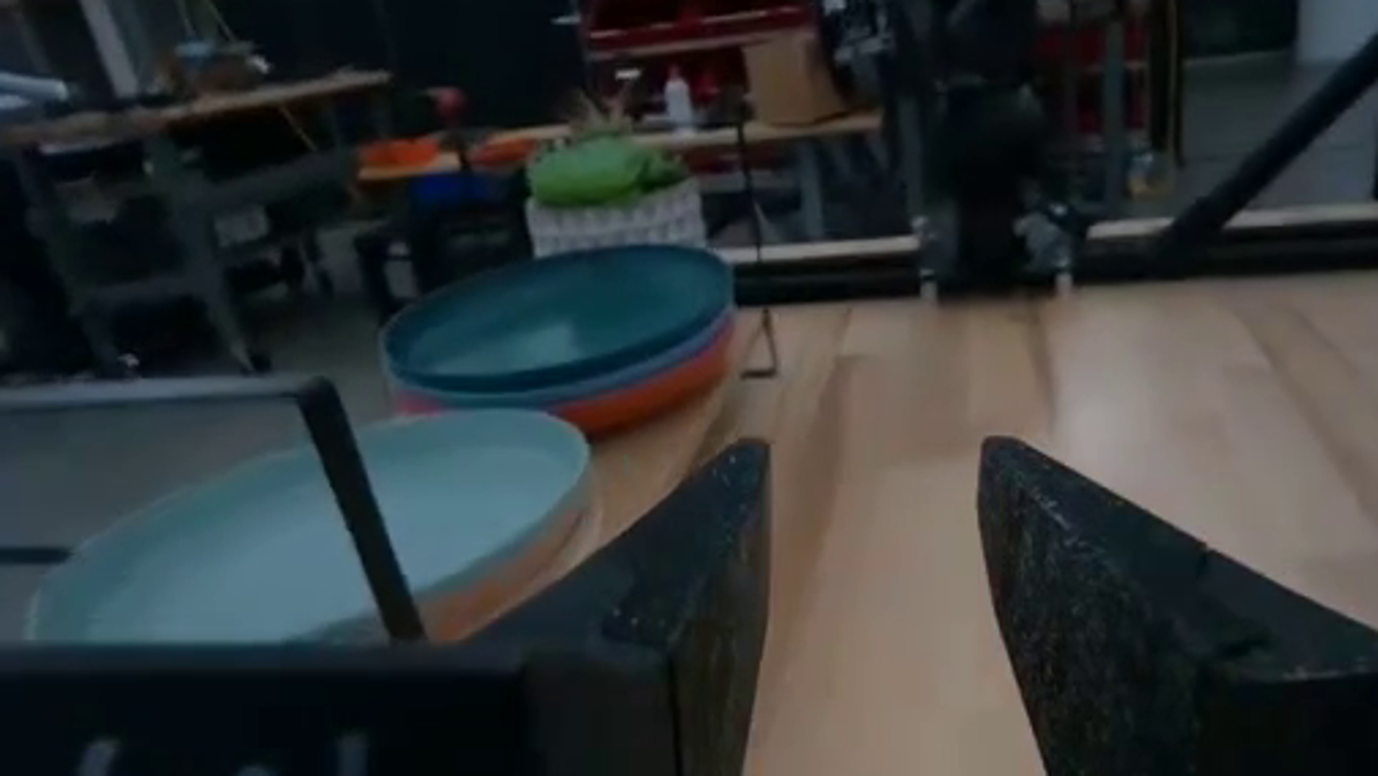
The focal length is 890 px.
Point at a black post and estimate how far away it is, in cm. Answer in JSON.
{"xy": [1199, 224], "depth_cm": 68.3}
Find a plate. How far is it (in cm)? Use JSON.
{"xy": [559, 319], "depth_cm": 54.8}
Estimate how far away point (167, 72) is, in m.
3.426
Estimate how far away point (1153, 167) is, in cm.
377.3
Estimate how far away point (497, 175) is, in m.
2.936
